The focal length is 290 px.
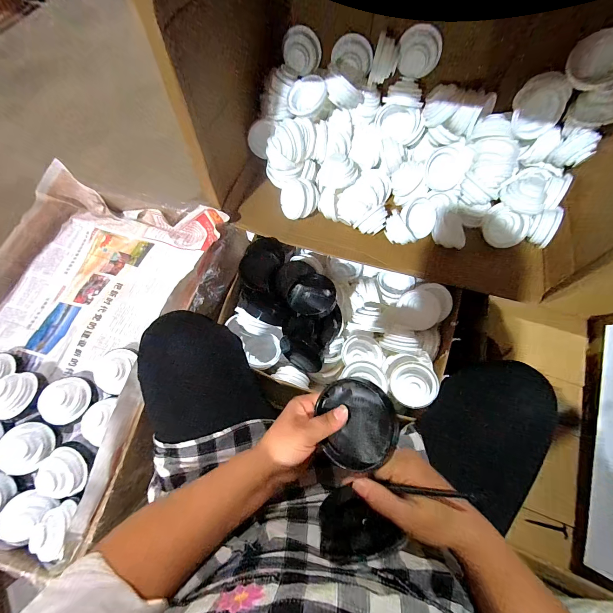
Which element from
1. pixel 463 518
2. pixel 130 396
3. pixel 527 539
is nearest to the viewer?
pixel 463 518

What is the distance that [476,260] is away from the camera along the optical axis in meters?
0.657

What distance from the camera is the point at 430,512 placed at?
272 millimetres

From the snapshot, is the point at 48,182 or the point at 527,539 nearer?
the point at 48,182

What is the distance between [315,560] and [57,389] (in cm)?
52.2

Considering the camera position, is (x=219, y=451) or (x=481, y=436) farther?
(x=481, y=436)

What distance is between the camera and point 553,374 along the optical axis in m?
0.883

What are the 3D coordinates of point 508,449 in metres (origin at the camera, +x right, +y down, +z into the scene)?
(0.336, 0.237, 0.483)

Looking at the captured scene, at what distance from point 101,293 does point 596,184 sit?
102.7cm

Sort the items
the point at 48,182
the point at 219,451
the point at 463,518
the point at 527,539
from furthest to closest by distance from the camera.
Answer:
the point at 527,539, the point at 48,182, the point at 219,451, the point at 463,518

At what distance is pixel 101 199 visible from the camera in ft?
2.350

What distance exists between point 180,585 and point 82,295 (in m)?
0.583

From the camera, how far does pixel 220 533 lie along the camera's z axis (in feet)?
1.025

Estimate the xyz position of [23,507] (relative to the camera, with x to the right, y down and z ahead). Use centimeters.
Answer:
(-46.5, 33.1, 47.9)

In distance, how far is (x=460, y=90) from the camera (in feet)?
1.842

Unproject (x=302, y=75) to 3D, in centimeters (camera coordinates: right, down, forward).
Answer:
(-0.8, -47.5, 59.7)

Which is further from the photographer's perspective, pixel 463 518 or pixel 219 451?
pixel 219 451

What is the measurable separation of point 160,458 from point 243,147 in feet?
1.970

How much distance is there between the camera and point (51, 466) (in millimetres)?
485

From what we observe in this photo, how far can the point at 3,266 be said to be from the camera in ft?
2.002

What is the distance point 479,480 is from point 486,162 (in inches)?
23.32

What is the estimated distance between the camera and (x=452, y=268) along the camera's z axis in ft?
2.218

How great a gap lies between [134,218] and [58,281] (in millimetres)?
222
